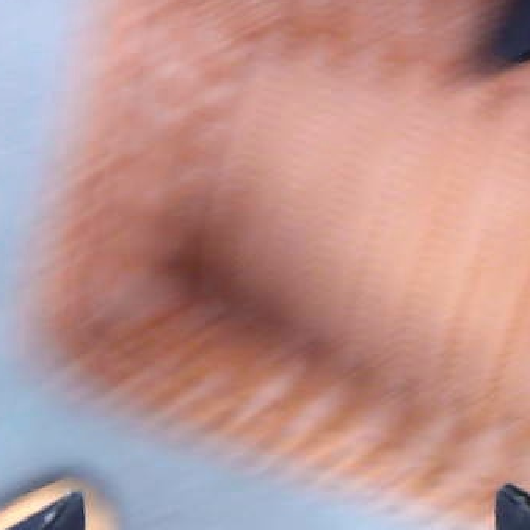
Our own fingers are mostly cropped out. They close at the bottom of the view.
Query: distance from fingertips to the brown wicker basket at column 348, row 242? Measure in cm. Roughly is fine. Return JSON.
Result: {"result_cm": 22}
